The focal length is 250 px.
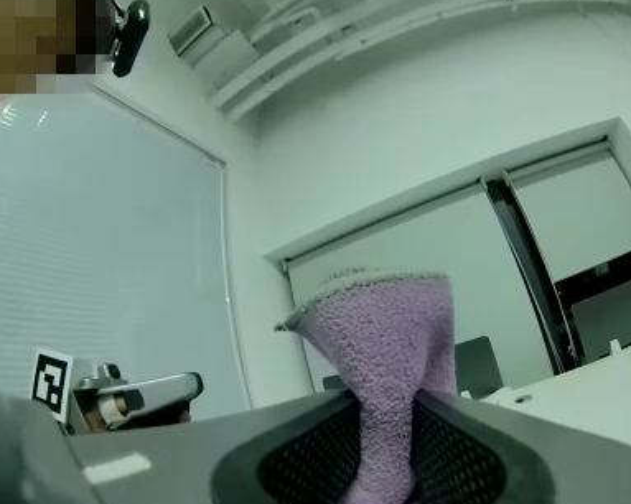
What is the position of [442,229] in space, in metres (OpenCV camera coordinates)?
(0.670, -0.131, 1.217)

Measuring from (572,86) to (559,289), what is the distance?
3.967 ft

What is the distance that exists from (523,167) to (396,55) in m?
1.263

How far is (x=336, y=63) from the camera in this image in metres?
1.884

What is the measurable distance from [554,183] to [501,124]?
450 mm

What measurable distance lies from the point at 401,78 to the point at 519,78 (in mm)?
771

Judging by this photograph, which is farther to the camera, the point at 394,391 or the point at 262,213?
the point at 262,213

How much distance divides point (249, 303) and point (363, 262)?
69.9cm

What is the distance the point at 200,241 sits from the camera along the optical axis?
4.609 feet

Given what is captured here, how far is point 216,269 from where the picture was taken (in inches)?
55.89

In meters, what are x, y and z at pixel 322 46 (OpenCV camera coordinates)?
(-0.038, -1.430, 1.531)

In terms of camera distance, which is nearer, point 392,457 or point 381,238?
point 392,457

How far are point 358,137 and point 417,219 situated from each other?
2.169 ft

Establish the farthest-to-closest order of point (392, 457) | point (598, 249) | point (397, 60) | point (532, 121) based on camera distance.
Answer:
point (397, 60)
point (532, 121)
point (598, 249)
point (392, 457)

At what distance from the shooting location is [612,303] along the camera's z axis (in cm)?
51.2

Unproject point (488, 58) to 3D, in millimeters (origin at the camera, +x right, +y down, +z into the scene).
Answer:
(1004, -1307, 1141)

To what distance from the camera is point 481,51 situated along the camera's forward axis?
117.8 centimetres

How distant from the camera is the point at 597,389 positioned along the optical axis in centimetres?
36.8

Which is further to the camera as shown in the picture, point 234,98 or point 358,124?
point 234,98

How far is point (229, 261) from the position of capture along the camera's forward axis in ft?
4.839

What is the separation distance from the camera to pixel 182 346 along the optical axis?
109.2 centimetres

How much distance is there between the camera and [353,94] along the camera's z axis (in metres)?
1.660

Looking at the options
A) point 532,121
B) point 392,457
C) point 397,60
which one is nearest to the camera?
point 392,457
